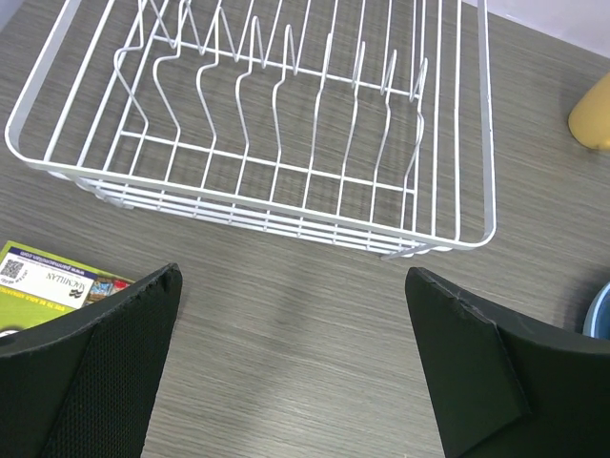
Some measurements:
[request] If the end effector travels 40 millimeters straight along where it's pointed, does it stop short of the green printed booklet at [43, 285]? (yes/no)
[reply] yes
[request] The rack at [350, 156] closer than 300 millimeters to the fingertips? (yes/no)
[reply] yes
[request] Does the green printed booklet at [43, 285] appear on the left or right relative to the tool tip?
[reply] left
